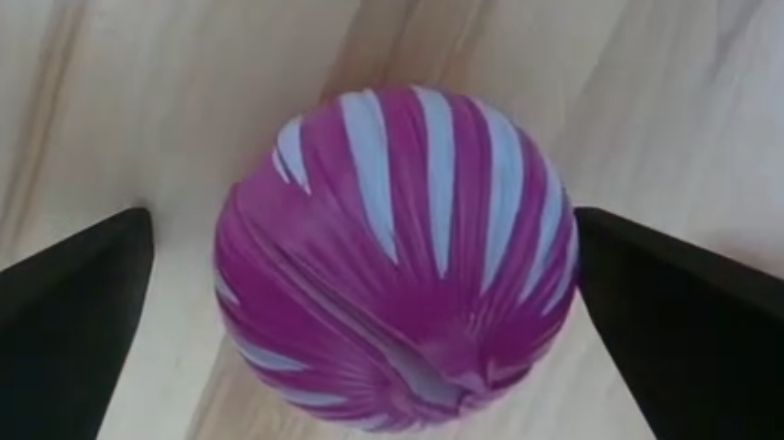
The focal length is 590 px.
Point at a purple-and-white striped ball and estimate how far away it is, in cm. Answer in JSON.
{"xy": [399, 243], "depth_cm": 7.9}
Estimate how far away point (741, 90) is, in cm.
12.0
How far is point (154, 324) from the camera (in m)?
0.120
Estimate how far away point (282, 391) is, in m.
0.087
